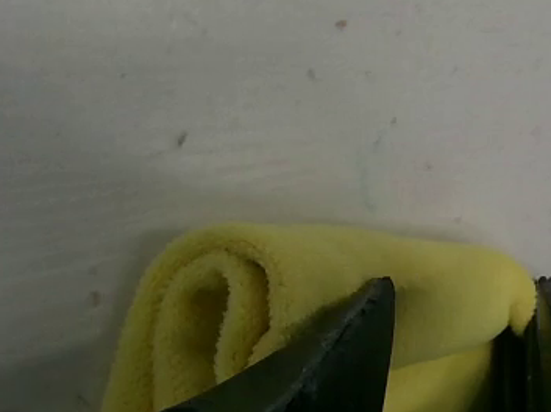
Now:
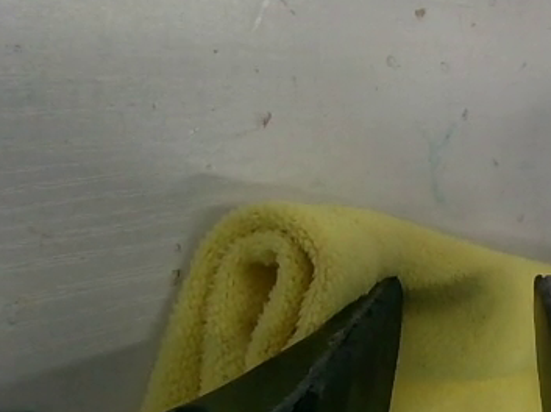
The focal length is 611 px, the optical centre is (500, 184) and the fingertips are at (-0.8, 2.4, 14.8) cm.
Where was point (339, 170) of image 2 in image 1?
[263, 184]
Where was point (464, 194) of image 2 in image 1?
[396, 199]
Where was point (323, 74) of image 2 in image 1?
[240, 90]
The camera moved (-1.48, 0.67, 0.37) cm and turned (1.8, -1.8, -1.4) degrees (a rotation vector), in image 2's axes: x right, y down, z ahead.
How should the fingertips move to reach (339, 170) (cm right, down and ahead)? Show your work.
Match in image 1: (263, 184)
Lens distortion: small
With the camera's turn undone = (263, 184) rotated by (-1.8, 1.8, 1.4) degrees = (285, 198)
Disparity in x = 285 - 339 = -54 px
Pixels from centre = 285 - 500 = -215 px
Depth = (focal length · move right - pixels from centre · move ahead) / disparity = (611 · (-1.48) - (-215) · 0.37) / (-54) = (-904.28 - (-79.55)) / (-54) = -824.73 / (-54) = 15.3 cm
Right of the camera = (x - centre x) · depth / focal length = (339 - 500) · 15.3 / 611 = -4.0 cm
Down from the camera = (y - centre y) · depth / focal length = (170 - 184) · 15.3 / 611 = -0.4 cm
From the fingertips = (right, down, depth) - fingertips = (-4.0, -0.4, 15.3) - (-0.8, 2.4, 14.8) = (-3.2, -2.8, 0.5) cm
Between the fingers? no
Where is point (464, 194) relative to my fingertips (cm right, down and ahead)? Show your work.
Match in image 1: (396, 199)
Lens distortion: small
With the camera's turn undone = (396, 199) rotated by (-1.8, 1.8, 1.4) degrees = (415, 216)
Disparity in x = 415 - 464 = -49 px
Pixels from centre = 415 - 500 = -85 px
Depth = (focal length · move right - pixels from centre · move ahead) / disparity = (611 · (-1.48) - (-85) · 0.37) / (-49) = (-904.28 - (-31.45)) / (-49) = -872.83 / (-49) = 17.8 cm
Right of the camera = (x - centre x) · depth / focal length = (464 - 500) · 17.8 / 611 = -1.0 cm
Down from the camera = (y - centre y) · depth / focal length = (194 - 184) · 17.8 / 611 = 0.3 cm
From the fingertips = (right, down, depth) - fingertips = (-1.0, 0.3, 17.8) - (-0.8, 2.4, 14.8) = (-0.2, -2.1, 3.0) cm
Between the fingers? no
